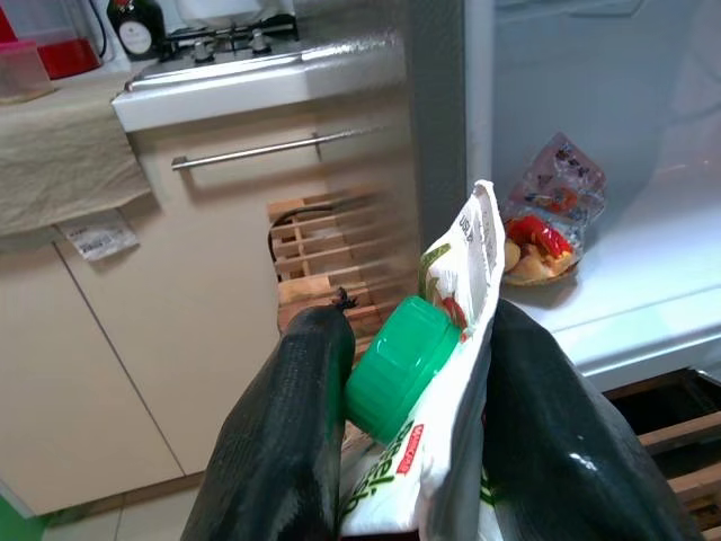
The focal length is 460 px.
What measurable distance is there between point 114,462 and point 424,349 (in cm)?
97.3

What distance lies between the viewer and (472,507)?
0.073 meters

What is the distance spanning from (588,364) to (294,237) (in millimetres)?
390

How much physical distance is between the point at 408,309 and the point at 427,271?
2.4cm

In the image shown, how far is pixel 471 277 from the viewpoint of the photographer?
0.293ft

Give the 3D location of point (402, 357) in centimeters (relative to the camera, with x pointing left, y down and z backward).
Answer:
(-0.7, 1.5, -8.0)

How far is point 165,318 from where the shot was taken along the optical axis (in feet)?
2.315

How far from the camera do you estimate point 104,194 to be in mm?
566

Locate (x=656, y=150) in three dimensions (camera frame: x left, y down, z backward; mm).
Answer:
(-288, -119, -451)

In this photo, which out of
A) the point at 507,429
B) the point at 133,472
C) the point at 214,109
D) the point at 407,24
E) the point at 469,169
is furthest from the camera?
the point at 133,472

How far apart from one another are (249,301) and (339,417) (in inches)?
26.23

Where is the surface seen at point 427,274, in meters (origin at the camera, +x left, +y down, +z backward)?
(-0.015, 0.001, -0.107)

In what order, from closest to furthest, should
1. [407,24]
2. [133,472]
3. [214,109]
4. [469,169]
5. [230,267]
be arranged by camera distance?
1. [407,24]
2. [469,169]
3. [214,109]
4. [230,267]
5. [133,472]

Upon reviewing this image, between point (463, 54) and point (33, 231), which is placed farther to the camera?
point (33, 231)

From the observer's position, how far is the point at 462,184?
0.194 m

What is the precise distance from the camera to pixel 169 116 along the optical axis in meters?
0.546

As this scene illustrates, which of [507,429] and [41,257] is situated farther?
[41,257]

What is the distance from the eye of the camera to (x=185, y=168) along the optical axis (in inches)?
22.68

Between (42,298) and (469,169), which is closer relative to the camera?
(469,169)

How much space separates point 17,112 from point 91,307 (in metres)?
0.275

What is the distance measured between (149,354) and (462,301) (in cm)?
75.3

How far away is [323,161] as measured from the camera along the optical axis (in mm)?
577

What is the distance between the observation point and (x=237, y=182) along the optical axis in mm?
612
